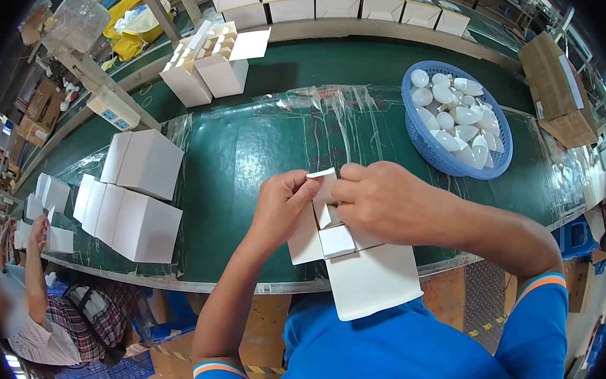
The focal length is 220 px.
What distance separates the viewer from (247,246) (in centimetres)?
22.7

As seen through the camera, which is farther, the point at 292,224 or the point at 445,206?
the point at 292,224

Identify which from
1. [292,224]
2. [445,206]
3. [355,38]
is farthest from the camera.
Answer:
[355,38]

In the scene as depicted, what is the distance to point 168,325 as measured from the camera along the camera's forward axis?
2.441 feet

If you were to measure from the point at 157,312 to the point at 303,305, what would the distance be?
1278mm

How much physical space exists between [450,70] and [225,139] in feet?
1.804

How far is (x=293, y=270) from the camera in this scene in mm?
363

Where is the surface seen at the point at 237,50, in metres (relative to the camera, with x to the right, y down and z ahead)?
(-0.142, -0.307, 0.392)

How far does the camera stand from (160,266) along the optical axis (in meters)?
0.372

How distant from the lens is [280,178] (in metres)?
0.248

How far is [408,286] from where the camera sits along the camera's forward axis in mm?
230

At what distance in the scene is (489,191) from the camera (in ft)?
1.228

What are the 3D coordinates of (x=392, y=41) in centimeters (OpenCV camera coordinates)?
(29.1, -49.2, 54.9)

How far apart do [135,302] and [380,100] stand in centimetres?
111.9

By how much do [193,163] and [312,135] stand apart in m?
0.266

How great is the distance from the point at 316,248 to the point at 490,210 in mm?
203

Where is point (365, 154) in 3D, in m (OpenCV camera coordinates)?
(0.125, -0.071, 0.418)

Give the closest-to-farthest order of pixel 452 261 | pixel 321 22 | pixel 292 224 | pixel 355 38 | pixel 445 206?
pixel 445 206 → pixel 292 224 → pixel 452 261 → pixel 321 22 → pixel 355 38

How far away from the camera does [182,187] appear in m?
0.423

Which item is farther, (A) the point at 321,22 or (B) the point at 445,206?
(A) the point at 321,22

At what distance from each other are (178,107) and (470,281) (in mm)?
1668

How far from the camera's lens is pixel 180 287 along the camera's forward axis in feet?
1.176
